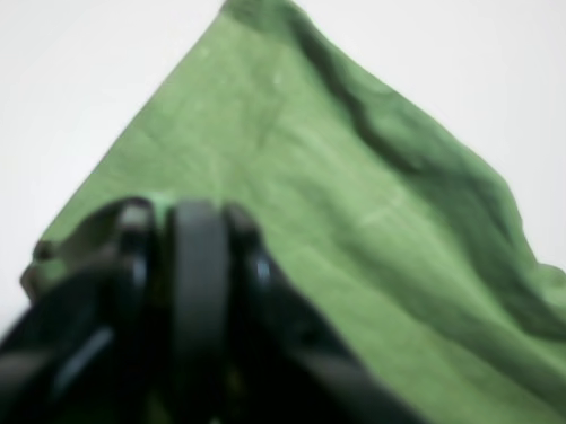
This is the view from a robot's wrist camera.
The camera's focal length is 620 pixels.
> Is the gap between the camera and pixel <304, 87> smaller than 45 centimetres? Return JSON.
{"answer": true}
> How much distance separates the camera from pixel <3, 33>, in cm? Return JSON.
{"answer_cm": 29}
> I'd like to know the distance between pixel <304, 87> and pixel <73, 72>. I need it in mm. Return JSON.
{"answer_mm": 121}
